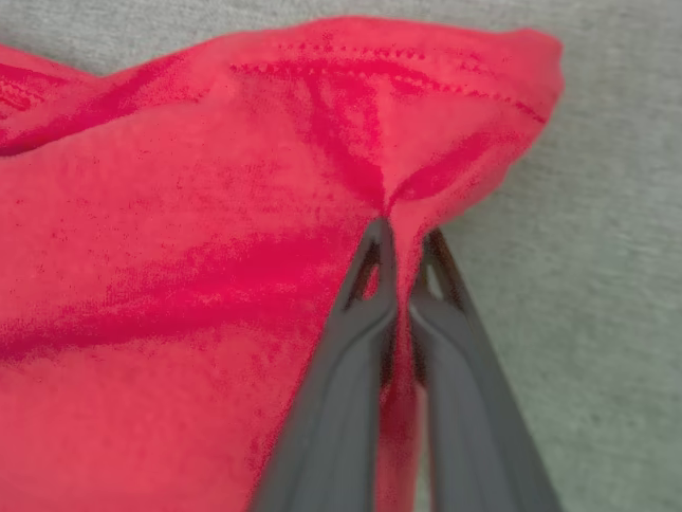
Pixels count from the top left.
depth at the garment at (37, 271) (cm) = 14.8
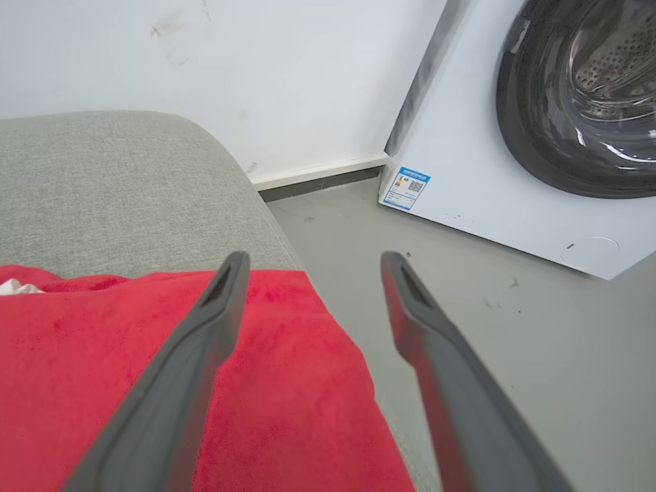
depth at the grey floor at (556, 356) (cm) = 68.5
